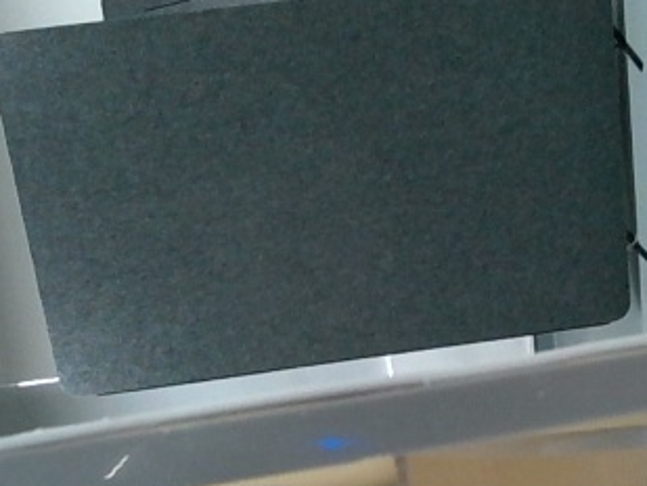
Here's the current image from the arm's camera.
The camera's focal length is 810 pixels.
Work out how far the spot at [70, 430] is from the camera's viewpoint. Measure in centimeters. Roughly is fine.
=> 13 centimeters
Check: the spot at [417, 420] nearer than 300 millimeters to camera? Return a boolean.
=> true
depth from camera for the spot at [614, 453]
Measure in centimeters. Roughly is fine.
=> 14 centimeters
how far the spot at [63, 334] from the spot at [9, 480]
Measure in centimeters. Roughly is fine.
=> 260 centimeters
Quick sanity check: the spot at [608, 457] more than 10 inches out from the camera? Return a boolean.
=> false
